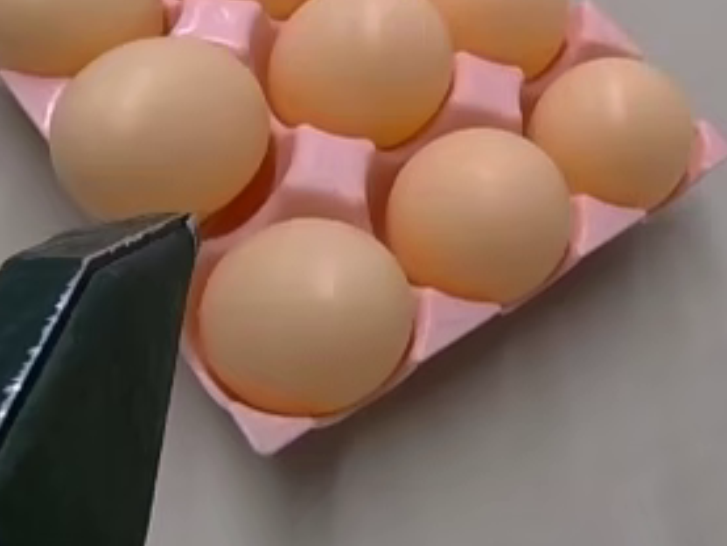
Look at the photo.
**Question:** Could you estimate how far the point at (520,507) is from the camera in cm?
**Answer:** 21.0

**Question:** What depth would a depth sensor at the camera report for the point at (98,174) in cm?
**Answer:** 20.7

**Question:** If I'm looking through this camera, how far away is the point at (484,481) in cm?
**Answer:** 21.3

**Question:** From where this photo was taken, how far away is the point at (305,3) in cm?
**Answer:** 24.0

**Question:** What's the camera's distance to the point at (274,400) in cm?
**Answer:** 19.7

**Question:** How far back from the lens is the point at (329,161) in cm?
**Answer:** 22.3

